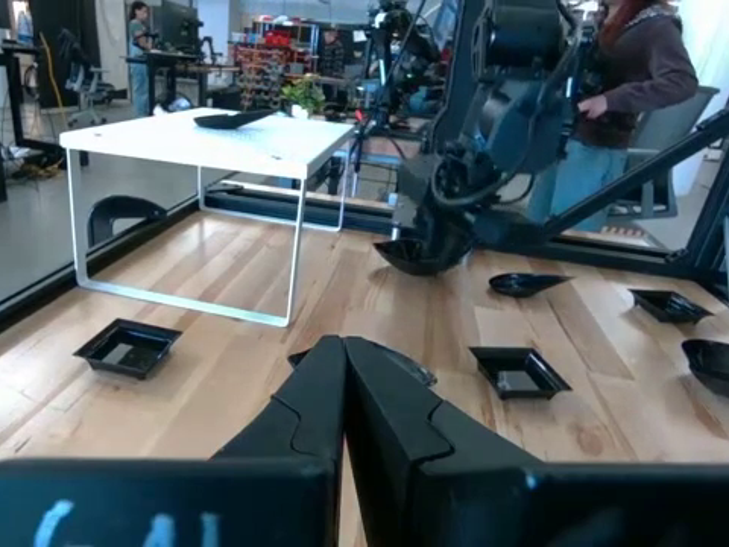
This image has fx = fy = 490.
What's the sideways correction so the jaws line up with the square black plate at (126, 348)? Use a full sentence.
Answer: The arm's lateral step to align the jaws with the square black plate at (126, 348) is 6.2 inches to the left.
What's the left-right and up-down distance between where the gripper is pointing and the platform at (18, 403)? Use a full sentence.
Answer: Getting the TCP in line with the platform at (18, 403) takes 8.3 inches to the left and 5.7 inches down.
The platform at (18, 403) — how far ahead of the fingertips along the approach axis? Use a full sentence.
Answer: Along the gripper's pointing direction, the platform at (18, 403) lies ahead of the fingertips by 7.6 inches.
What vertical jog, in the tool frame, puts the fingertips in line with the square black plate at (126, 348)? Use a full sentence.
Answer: For the arm to point straight at the square black plate at (126, 348), its up/down shift in the gripper's own frame is 5.5 inches down.
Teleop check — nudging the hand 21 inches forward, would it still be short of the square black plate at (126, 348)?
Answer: no
